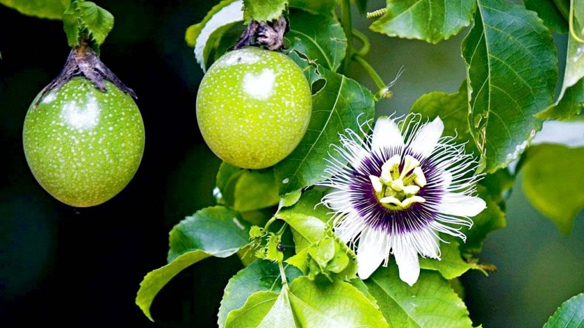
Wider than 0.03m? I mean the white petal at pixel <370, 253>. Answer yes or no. no
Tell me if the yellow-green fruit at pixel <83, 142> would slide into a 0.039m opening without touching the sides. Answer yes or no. no
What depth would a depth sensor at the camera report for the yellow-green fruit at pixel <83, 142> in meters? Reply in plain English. Around 0.490m.
